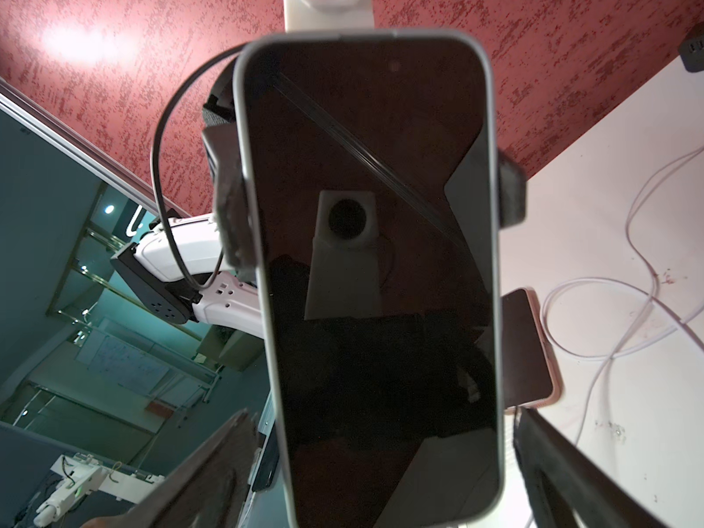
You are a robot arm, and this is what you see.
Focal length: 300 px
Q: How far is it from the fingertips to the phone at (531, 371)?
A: From the end effector fingertips to the phone at (531, 371) it is 29.9 cm.
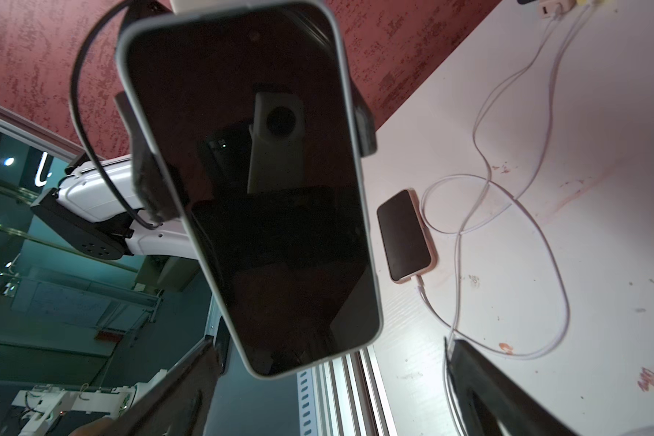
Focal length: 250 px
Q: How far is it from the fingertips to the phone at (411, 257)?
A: From the end effector fingertips to the phone at (411, 257) it is 30.2 cm.
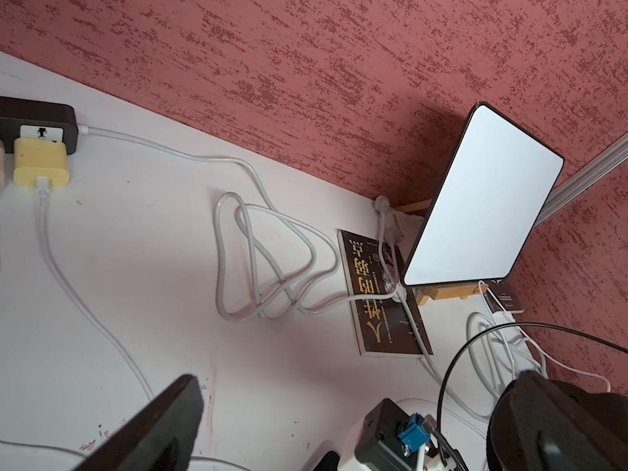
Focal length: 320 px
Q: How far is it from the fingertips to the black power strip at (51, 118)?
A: From the end effector fingertips to the black power strip at (51, 118) it is 44.7 cm.
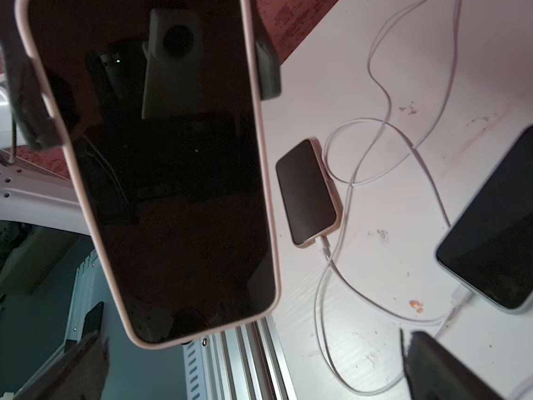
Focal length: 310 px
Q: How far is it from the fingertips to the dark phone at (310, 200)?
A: From the end effector fingertips to the dark phone at (310, 200) it is 33.7 cm.
